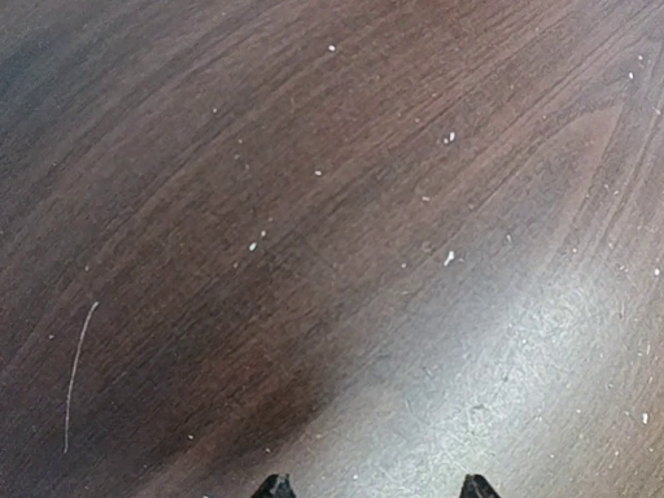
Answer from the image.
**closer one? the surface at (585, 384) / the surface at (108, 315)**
the surface at (108, 315)

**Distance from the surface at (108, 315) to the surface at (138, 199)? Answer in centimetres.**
~4.0 cm

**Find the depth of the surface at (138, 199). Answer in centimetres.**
~14.0 cm

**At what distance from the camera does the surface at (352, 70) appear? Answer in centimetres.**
~15.9 cm

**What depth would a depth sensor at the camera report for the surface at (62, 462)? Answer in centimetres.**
~12.2 cm

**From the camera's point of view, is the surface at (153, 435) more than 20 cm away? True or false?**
false

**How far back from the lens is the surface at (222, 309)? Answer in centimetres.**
~13.9 cm

